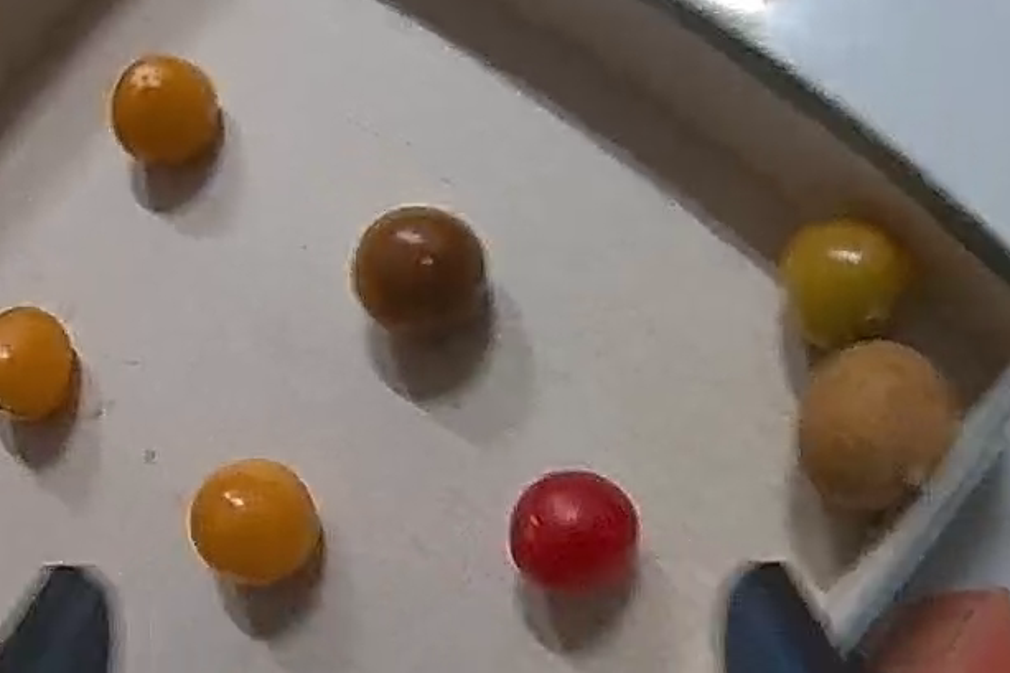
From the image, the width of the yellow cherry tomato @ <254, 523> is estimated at 22 millimetres.
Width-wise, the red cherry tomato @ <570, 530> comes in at 20 millimetres.
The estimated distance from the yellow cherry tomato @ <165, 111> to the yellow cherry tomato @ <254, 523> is 81 millimetres.
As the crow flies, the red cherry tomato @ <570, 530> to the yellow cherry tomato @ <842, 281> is 57 millimetres.
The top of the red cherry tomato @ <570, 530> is 22 millimetres above the table.
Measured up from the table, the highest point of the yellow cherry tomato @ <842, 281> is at 22 millimetres.
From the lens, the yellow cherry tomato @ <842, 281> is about 147 millimetres away.
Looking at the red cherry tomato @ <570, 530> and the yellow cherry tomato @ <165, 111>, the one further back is the yellow cherry tomato.
